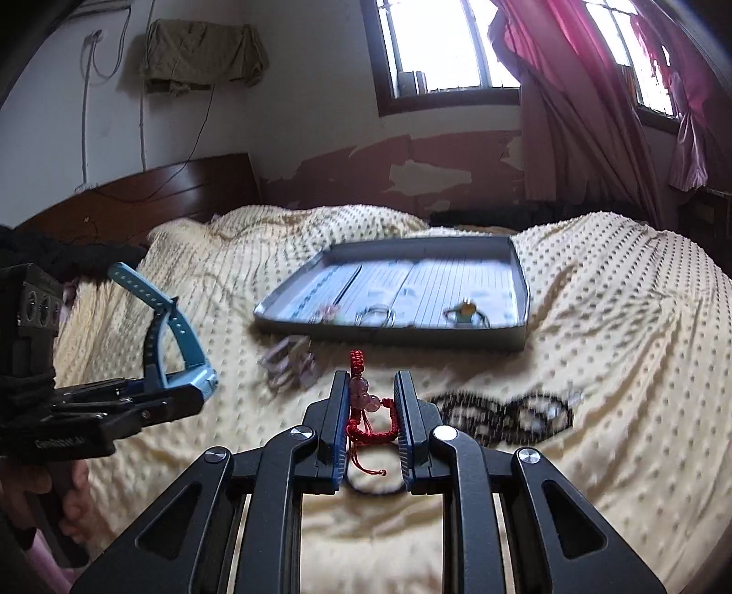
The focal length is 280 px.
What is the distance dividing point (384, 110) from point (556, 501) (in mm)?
1392

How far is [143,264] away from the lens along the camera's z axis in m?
0.62

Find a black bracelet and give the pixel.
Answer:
[375, 489]

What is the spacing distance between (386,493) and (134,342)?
1.311 ft

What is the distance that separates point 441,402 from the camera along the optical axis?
216 mm

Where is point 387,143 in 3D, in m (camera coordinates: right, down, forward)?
(0.090, -0.759, 1.134)

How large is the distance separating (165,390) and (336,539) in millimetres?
128

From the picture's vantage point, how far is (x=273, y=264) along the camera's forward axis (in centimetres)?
50.1

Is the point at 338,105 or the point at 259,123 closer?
the point at 338,105

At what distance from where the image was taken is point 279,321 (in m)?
0.34

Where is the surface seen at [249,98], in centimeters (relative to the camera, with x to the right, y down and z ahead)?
(-73.6, -130.9, 127.5)

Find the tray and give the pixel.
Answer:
[389, 336]

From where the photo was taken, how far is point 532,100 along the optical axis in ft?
2.39

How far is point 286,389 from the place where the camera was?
0.27 metres

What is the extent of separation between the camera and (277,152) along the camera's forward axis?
139.4cm

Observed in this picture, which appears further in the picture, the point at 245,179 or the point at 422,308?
the point at 245,179

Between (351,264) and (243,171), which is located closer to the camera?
(351,264)

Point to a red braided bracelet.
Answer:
[366, 411]

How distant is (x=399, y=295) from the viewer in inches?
15.29

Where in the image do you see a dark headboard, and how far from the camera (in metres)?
(137,201), 0.892 metres

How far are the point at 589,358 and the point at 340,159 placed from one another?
1.38 meters
